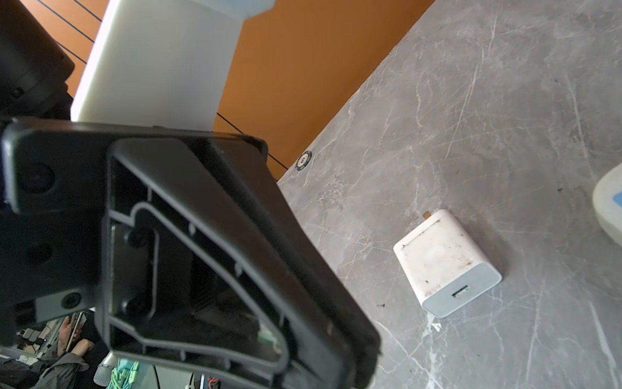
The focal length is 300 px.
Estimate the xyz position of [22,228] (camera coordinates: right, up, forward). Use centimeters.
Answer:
(-7.6, -0.8, 7.4)

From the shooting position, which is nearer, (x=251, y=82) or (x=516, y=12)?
(x=516, y=12)

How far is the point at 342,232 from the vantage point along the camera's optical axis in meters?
0.376

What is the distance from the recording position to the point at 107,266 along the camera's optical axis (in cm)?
8.4

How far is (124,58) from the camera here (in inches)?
3.48

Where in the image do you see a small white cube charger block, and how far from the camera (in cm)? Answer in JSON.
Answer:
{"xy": [446, 261], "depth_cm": 22.7}

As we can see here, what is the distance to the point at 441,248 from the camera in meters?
0.236

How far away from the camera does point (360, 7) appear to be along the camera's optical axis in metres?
0.535

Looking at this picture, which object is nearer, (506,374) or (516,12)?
(506,374)

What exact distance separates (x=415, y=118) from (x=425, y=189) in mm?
107

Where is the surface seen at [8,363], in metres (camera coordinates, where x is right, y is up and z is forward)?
(-1.285, -0.670, 1.195)

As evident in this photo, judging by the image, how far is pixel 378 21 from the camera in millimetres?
551

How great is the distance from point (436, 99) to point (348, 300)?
1.179 feet

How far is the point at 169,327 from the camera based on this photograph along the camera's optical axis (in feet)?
0.290

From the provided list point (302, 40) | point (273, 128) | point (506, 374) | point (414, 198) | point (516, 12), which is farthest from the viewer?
point (273, 128)

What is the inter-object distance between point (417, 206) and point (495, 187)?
6.9cm

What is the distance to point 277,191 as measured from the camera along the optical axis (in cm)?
9.3

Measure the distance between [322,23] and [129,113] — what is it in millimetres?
509
